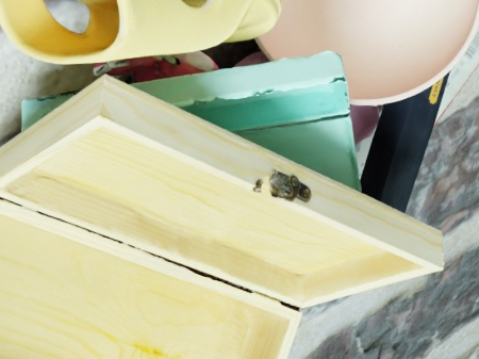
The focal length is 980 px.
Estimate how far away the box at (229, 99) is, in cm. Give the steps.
Endpoints: (21, 101), (358, 161)
Real span ≈ 20.7 cm
Span in the image = √((358 − 21)² + (161 − 101)²) = 342 px
Distance from the camera = focal length × real span / span in the image = 980 × 20.7 / 342 = 59.3 cm
